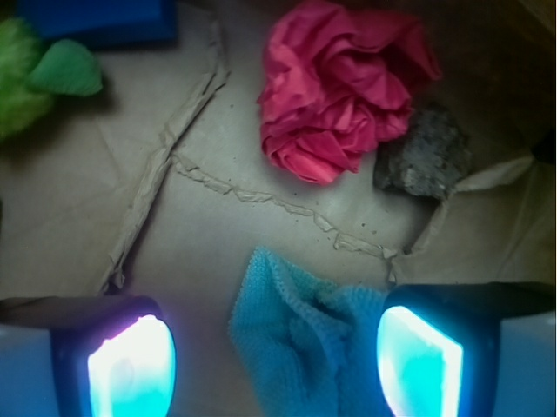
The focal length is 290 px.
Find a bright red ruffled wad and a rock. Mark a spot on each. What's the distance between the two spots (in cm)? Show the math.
Bright red ruffled wad: pixel (339, 87), depth ≈ 8.4 cm
Rock: pixel (424, 158), depth ≈ 9.7 cm
Offset in the image plane ≈ 3.8 cm
Depth offset = 9.7 - 8.4 = 1.3 cm
Straight-line distance = √(offset in the image plane² + depth offset²) = √(3.8² + 1.3²) = 4.0 cm
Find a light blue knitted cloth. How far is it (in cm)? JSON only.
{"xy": [300, 334], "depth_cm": 9.4}
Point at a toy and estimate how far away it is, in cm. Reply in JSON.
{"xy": [35, 78], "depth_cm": 8.4}
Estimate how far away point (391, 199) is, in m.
0.123
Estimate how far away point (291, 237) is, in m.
0.119
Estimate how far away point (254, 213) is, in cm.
11.8
